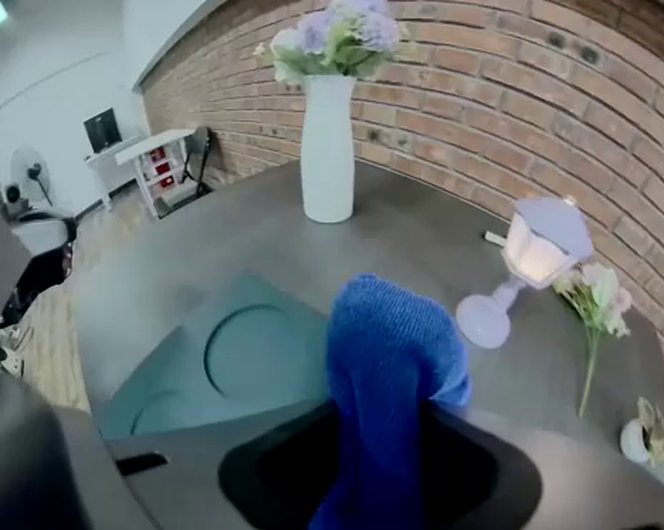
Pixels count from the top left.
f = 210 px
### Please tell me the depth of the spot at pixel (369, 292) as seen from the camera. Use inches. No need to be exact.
~4 in

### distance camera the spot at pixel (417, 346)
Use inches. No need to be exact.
~3 in

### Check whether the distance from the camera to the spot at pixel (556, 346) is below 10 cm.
Nope

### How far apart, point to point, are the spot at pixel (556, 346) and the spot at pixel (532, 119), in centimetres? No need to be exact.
~46 cm

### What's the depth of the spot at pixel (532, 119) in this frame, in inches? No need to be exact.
~12 in

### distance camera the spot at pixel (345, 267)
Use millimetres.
~318 mm

